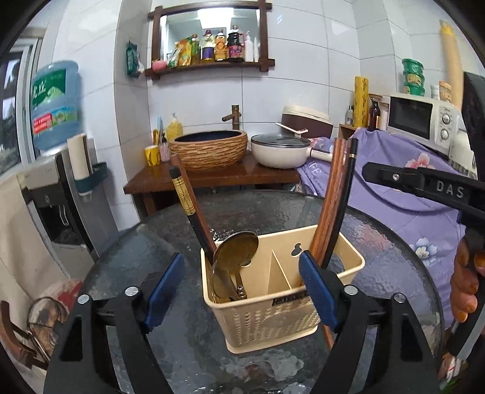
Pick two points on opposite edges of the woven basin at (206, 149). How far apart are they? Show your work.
Real span ≈ 31.0 cm
Edges: (178, 153), (247, 145)
Span in pixels = √((247 - 178)² + (153 - 145)²) = 69 px
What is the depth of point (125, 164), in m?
0.746
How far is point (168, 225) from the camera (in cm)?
46.8
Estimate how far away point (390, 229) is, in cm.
40.4
